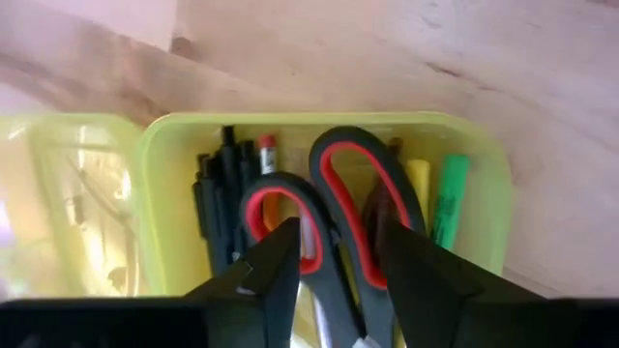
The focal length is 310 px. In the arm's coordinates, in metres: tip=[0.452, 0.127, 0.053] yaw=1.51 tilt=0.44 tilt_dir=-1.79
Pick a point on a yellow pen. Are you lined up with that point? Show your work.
Yellow pen: pixel (418, 184)
Where the gripper would land: (353, 216)
Offset right in the image ≈ 0.021 m
Offset up in the image ≈ 0.012 m
Image right, in the arm's axes = (cos(yaw), sin(yaw)) = (cos(1.51), sin(1.51)) = (0.061, 0.998)
Image up, in the arm's axes = (-sin(yaw), cos(yaw)) = (-0.998, 0.061)
Move = offset right * image right + offset up * image up = 0.021 * (0.061, 0.998) + 0.012 * (-0.998, 0.061) = (-0.011, 0.022) m
Goal = tip + move = (0.452, 0.127) + (-0.011, 0.022) = (0.441, 0.149) m
Distance to move = sqrt((-0.011)^2 + 0.022^2) = 0.025 m
Lined up (within 0.02 m)? 0.025 >= 0.02, so no
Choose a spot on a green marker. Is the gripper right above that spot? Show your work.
Green marker: pixel (449, 193)
Where the gripper would land: (353, 216)
Offset right in the image ≈ 0.033 m
Offset up in the image ≈ 0.009 m
Image right, in the arm's axes = (cos(yaw), sin(yaw)) = (cos(1.51), sin(1.51)) = (0.061, 0.998)
Image up, in the arm's axes = (-sin(yaw), cos(yaw)) = (-0.998, 0.061)
Move = offset right * image right + offset up * image up = 0.033 * (0.061, 0.998) + 0.009 * (-0.998, 0.061) = (-0.007, 0.033) m
Goal = tip + move = (0.452, 0.127) + (-0.007, 0.033) = (0.445, 0.160) m
Distance to move = sqrt((-0.007)^2 + 0.033^2) = 0.034 m
Lined up (within 0.02 m)? 0.034 >= 0.02, so no
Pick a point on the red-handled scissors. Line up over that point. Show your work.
Red-handled scissors: pixel (334, 188)
Where the gripper would land: (353, 216)
Offset right in the image ≈ -0.008 m
Offset up in the image ≈ 0.011 m
Image right, in the arm's axes = (cos(yaw), sin(yaw)) = (cos(1.51), sin(1.51)) = (0.061, 0.998)
Image up, in the arm's axes = (-sin(yaw), cos(yaw)) = (-0.998, 0.061)
Move = offset right * image right + offset up * image up = -0.008 * (0.061, 0.998) + 0.011 * (-0.998, 0.061) = (-0.011, -0.007) m
Goal = tip + move = (0.452, 0.127) + (-0.011, -0.007) = (0.441, 0.120) m
Distance to move = sqrt((-0.011)^2 + (-0.007)^2) = 0.013 m
Lined up to begin with (within 0.02 m)? 0.013 < 0.02, so yes
